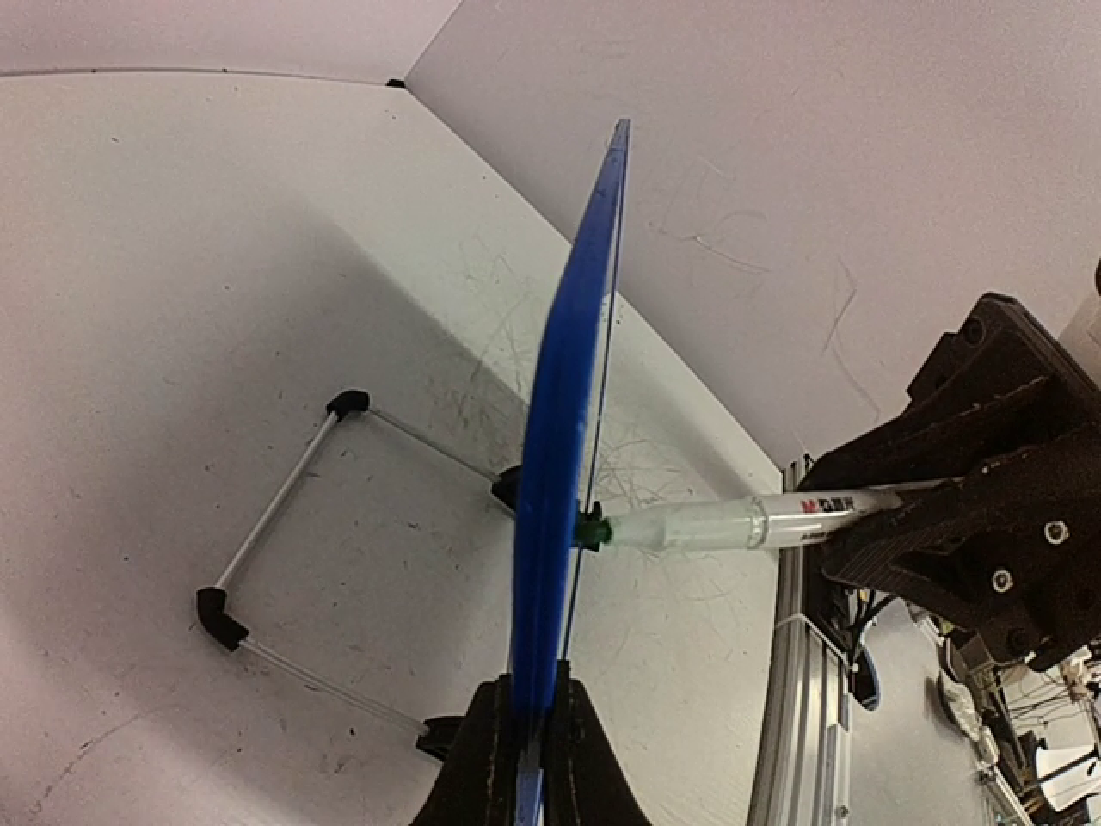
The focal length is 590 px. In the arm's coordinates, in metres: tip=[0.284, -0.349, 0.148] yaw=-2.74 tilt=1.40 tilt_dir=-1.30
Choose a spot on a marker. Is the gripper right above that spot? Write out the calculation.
Marker: at (757, 522)
Where the gripper would land: (289, 798)
Error right in the image ≈ 0.018 m
Error up in the image ≈ 0.023 m
Image right, in the arm's axes = (cos(yaw), sin(yaw)) = (cos(-2.74), sin(-2.74)) = (-0.920, -0.391)
Image up, in the arm's axes = (-sin(yaw), cos(yaw)) = (0.391, -0.920)
Move = error right · image right + error up · image up = 0.018 · (-0.920, -0.391) + 0.023 · (0.391, -0.920) = (-0.008, -0.028) m
Target = tip + move = (0.284, -0.349) + (-0.008, -0.028) = (0.276, -0.377) m
Length of the move = √((-0.008)² + (-0.028)²) = 0.029 m
Lined up (within 0.02 m)? 0.029 ≥ 0.02, so no
